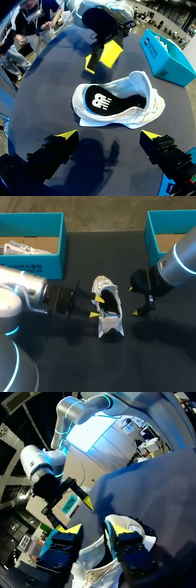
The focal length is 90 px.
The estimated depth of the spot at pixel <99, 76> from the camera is 31.9 centimetres.
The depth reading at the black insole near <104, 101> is 17.9 centimetres.
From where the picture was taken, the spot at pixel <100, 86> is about 18.4 centimetres away.
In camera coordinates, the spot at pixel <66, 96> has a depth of 27.4 centimetres.
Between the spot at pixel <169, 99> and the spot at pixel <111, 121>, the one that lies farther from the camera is the spot at pixel <169, 99>.
